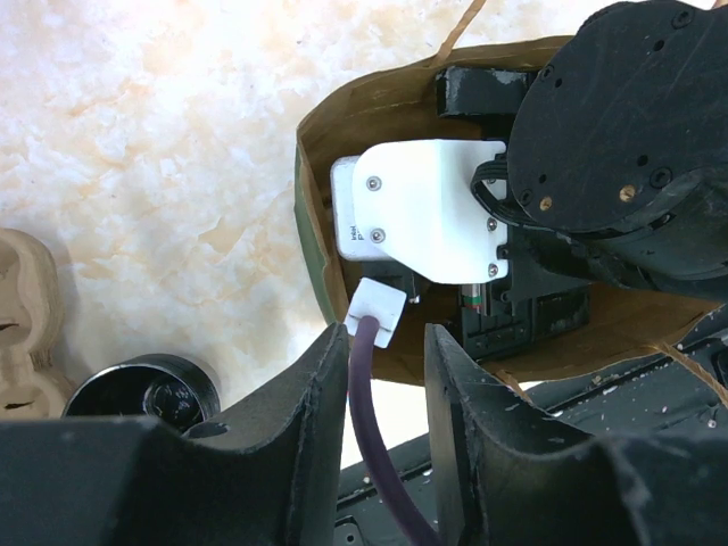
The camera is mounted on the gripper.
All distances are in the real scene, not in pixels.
### Distance of pixel (640,415) relative to pixel (697,157)? Round it.
49 cm

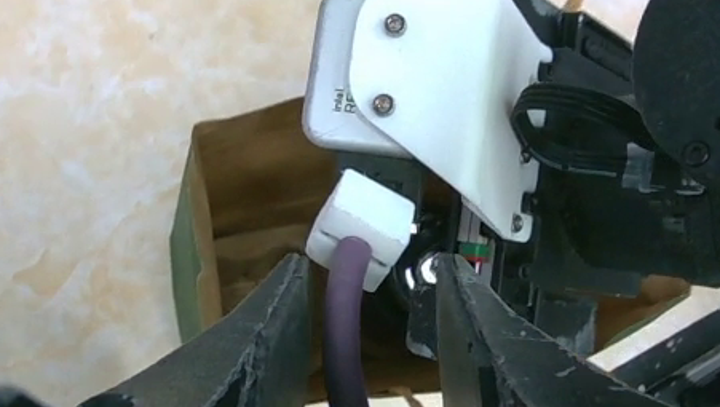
### Distance of pixel (347,130) relative to pixel (87,268)? Round it.
38 cm

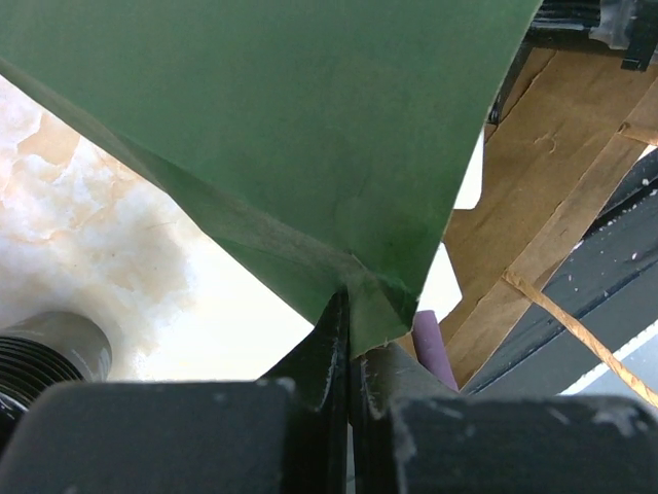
### Distance of pixel (53,120) relative to pixel (295,325)? Round it.
22 cm

